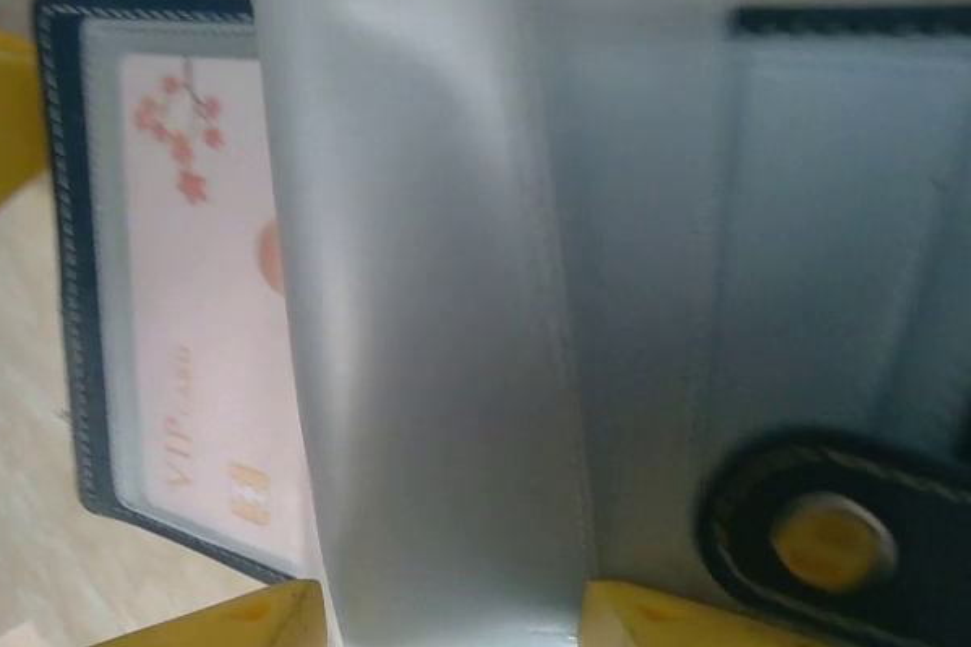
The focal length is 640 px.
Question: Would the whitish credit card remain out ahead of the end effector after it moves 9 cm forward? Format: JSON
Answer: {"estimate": false}

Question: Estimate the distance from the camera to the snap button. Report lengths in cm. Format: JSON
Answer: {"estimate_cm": 7.0}

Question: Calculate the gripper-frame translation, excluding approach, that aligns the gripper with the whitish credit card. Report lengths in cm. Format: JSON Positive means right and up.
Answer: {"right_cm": -4.5, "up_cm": 3.4}

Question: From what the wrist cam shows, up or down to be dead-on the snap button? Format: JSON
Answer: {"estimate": "up"}

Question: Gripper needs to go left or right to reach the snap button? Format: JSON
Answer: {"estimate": "right"}

